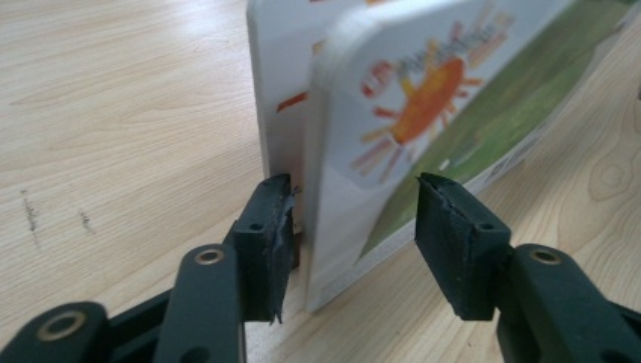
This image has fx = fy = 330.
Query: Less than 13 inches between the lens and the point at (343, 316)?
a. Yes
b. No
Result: a
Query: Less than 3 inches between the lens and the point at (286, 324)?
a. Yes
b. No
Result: b
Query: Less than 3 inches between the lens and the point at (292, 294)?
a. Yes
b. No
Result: b
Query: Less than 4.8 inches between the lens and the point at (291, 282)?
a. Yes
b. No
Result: b
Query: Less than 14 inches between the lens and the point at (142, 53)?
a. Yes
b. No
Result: a
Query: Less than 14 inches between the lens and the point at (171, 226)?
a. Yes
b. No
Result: a
